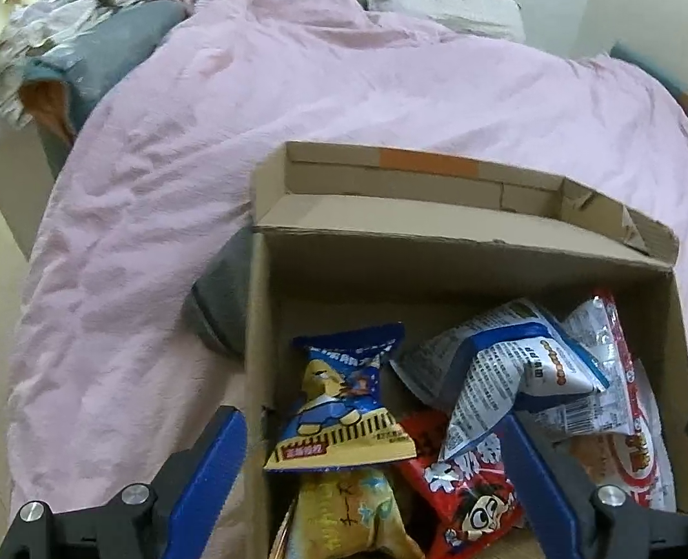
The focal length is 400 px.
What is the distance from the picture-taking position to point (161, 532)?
0.063 m

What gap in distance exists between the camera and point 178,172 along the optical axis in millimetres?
396

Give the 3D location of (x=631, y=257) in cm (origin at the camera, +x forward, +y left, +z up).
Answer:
(21.4, -19.0, 1.9)

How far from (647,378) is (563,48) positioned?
1784 mm

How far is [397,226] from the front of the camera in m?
0.206

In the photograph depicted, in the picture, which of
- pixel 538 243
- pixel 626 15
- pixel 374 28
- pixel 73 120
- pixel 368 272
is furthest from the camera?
pixel 626 15

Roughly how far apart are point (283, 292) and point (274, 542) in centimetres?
16.0

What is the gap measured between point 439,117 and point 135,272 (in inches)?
20.40

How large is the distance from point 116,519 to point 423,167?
35.6 cm

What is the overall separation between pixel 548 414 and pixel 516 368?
0.062 meters

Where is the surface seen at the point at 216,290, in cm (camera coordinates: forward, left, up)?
(30.7, 10.2, -0.8)

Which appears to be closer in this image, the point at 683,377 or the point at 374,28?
the point at 683,377

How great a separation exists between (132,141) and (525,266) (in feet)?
1.273

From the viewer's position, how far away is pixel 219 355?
29.8 cm

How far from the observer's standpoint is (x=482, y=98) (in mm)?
686

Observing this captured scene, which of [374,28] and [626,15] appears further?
[626,15]

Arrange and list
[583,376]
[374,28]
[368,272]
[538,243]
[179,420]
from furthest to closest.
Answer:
[374,28] → [179,420] → [368,272] → [538,243] → [583,376]

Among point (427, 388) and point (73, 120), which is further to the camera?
point (73, 120)

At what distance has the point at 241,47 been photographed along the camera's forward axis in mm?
583

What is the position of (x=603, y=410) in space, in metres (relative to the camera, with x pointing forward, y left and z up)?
(0.197, -0.158, -0.078)

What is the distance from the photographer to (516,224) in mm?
249

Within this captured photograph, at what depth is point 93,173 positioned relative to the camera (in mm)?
324

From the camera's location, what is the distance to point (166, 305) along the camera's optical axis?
31.9 cm
